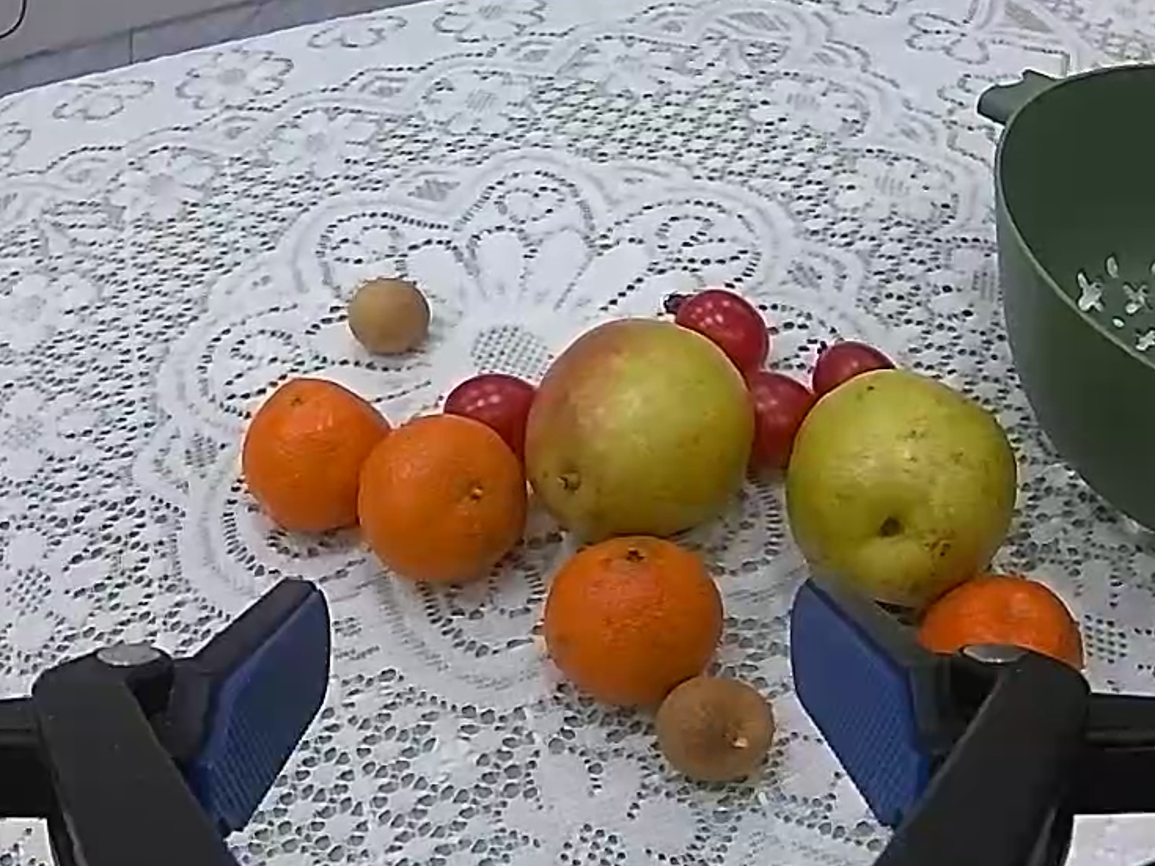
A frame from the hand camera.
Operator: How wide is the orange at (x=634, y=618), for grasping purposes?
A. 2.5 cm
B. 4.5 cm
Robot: B
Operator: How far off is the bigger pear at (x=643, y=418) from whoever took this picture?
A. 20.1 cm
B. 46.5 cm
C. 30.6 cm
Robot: C
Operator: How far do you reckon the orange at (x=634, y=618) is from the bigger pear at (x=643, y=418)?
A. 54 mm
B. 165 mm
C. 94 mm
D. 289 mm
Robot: A
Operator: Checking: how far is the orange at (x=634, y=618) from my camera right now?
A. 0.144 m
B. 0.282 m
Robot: B
